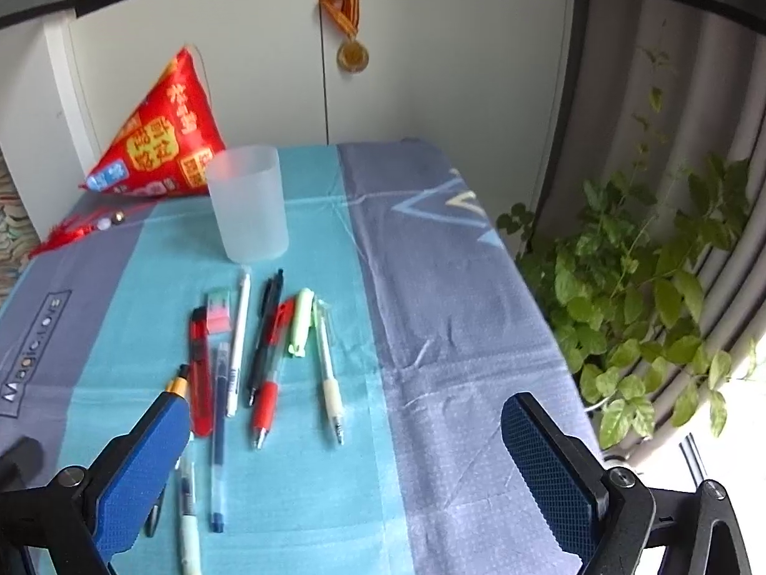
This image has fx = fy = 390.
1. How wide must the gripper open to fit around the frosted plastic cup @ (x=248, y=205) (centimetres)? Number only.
6.6
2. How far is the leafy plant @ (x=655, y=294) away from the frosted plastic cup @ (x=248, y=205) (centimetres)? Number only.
57.8
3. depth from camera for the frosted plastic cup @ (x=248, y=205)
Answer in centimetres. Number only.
32.7
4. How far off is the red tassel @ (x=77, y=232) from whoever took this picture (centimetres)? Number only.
41.7
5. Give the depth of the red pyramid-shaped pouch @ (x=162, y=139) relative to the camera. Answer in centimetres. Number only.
40.0
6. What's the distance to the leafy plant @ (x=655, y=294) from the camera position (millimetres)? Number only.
449
